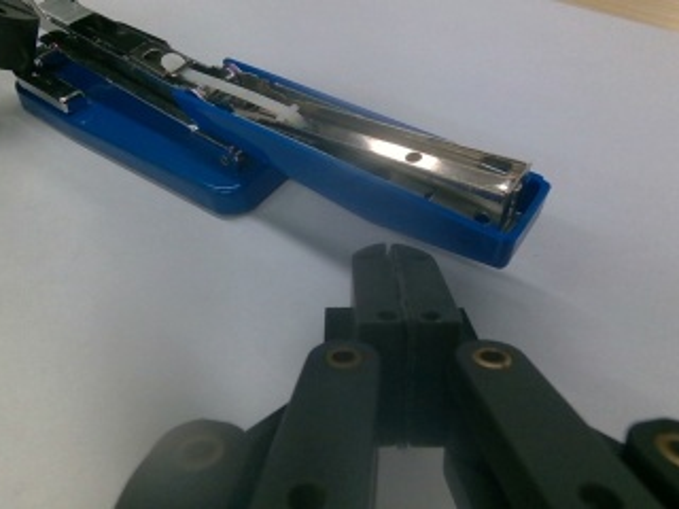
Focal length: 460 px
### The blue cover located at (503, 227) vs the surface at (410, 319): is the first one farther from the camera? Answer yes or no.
yes

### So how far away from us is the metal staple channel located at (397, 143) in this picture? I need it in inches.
~4.7 inches

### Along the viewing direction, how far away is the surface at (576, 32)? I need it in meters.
~0.220 meters

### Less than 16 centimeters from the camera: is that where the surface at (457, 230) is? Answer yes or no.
yes

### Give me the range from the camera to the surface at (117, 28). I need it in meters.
~0.174 meters

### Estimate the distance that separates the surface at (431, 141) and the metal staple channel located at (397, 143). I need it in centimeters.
~0.9 centimeters

